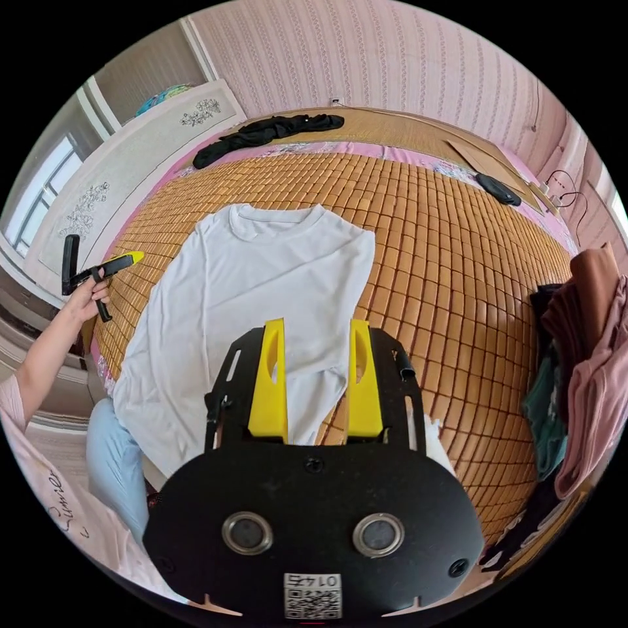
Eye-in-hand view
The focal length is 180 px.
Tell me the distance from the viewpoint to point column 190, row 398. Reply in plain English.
The camera is separated from point column 190, row 398 by 9.2 in.
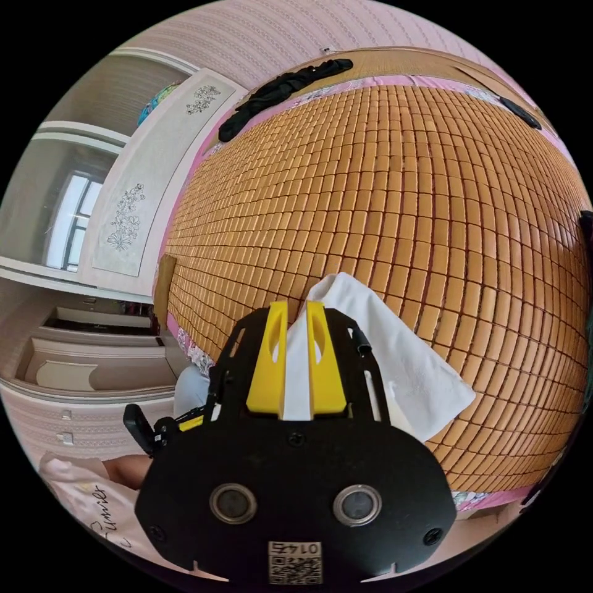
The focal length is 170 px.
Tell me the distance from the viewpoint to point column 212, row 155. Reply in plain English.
The camera is separated from point column 212, row 155 by 25.8 in.
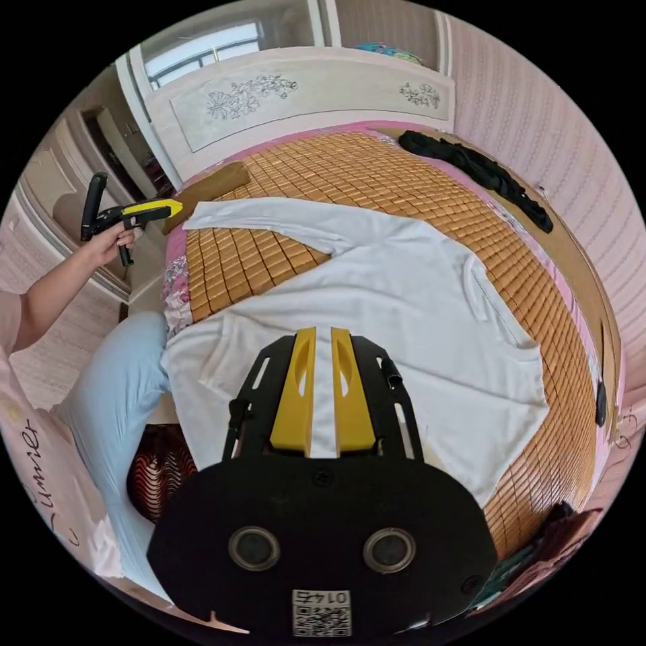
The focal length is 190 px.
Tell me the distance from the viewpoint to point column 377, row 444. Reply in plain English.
The camera is separated from point column 377, row 444 by 2.3 in.
